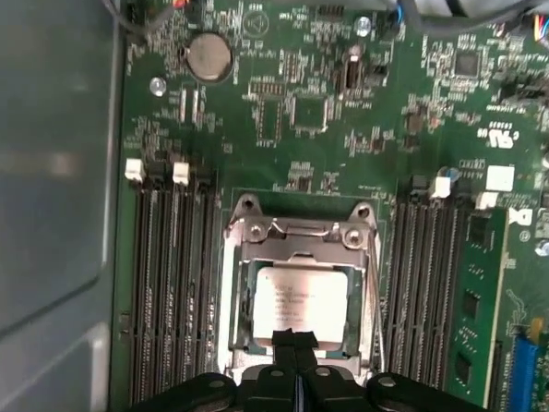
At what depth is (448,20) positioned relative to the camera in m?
0.173

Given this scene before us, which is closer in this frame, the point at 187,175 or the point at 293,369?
the point at 293,369

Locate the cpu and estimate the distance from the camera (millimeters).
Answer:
(301, 304), 175 millimeters

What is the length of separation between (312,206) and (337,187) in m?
0.016

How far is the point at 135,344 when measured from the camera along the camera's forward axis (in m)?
0.182

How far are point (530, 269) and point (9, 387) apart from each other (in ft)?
0.744

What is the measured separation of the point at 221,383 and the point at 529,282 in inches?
6.54

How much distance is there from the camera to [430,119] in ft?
0.587

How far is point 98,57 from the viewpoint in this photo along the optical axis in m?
0.154

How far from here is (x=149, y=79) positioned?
17.5 centimetres

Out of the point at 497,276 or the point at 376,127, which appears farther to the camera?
the point at 376,127

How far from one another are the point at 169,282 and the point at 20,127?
0.315ft

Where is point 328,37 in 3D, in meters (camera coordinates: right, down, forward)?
(0.026, -0.081, 0.176)

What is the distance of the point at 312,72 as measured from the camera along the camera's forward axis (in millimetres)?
177

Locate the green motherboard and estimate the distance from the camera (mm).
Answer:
(292, 110), 177 mm

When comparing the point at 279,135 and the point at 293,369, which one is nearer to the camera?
the point at 293,369

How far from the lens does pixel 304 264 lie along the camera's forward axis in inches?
6.89

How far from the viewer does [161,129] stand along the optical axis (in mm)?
177

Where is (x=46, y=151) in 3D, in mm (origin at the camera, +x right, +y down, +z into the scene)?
(-78, -18, 123)
